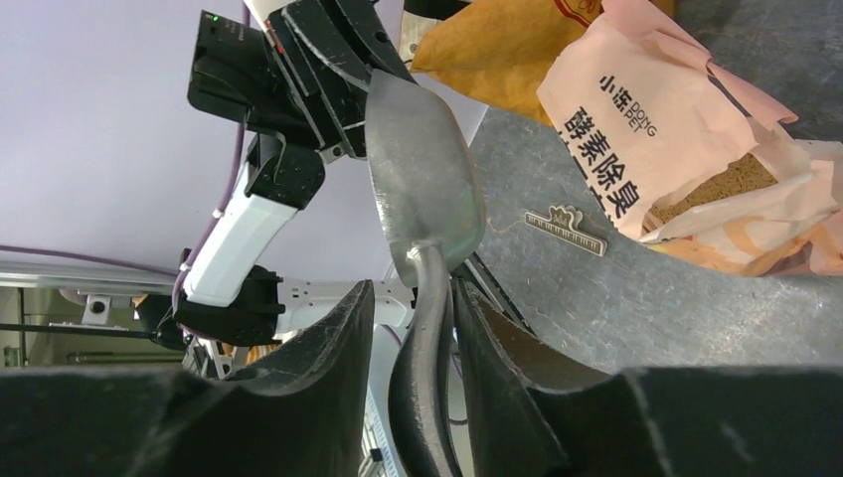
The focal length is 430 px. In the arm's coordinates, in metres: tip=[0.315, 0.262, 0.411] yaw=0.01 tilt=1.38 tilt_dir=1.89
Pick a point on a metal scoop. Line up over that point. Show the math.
Metal scoop: pixel (428, 194)
Where the gripper would land: (820, 338)
Gap right in the image ≈ -0.003 m
Gap up in the image ≈ 0.039 m
Image right, in the arm's axes = (cos(yaw), sin(yaw)) = (cos(0.01), sin(0.01)) = (1.000, 0.010)
Image up, in the arm's axes = (-sin(yaw), cos(yaw)) = (-0.010, 1.000)
Move = gap right · image right + gap up · image up = -0.003 · (1.000, 0.010) + 0.039 · (-0.010, 1.000) = (-0.003, 0.039) m
New position = tip + move = (0.315, 0.262) + (-0.003, 0.039) = (0.312, 0.301) m
Distance to move = √((-0.003)² + 0.039²) = 0.039 m
Lined up to begin with (within 0.02 m)? 0.039 ≥ 0.02, so no
